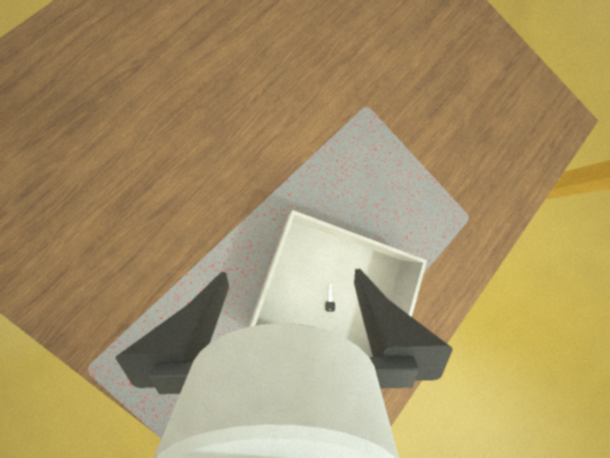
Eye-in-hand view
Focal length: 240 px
**Please compute the straight-line distance between the key at (330, 303) and the bin at (334, 265). Report lengths in centimetres. Format: JSON**
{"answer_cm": 7.1}

**Please compute the straight-line distance between the spot at (575, 382) and the spot at (51, 91). Report lengths in centimetres. Format: JSON**
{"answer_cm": 272.5}

**Please compute the straight-line distance between the spot at (586, 325) and the spot at (574, 40). Report lengths in centimetres. Format: JSON**
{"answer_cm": 203.2}

**Please compute the straight-line distance between the spot at (70, 303) and the spot at (479, 340). Report lengths in centimetres. Format: JSON**
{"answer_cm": 186.9}

**is the bin at (334, 265) closer than 100 cm to the camera
Format: JSON**
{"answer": true}

**ok so the spot at (575, 382) and the key at (330, 303), which one is further away from the camera in this shot
Format: JSON**
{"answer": "spot at (575, 382)"}

